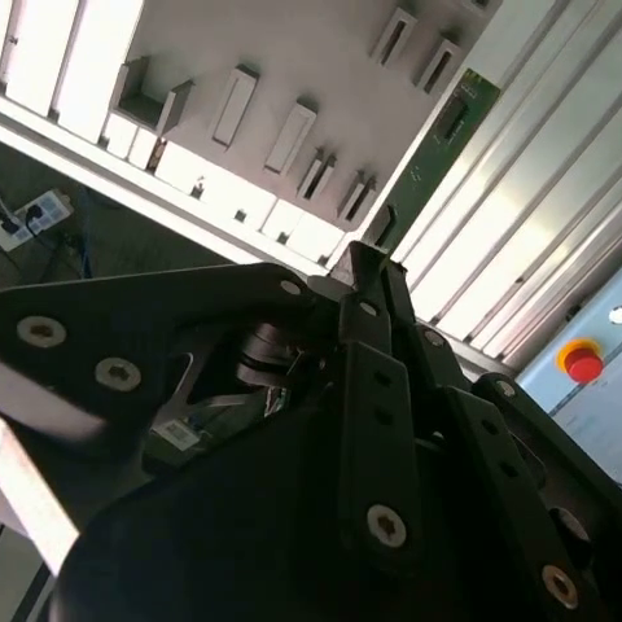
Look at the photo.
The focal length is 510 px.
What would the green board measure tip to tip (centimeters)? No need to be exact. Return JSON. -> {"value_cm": 6}
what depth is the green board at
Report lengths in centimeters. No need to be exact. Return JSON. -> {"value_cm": 15}
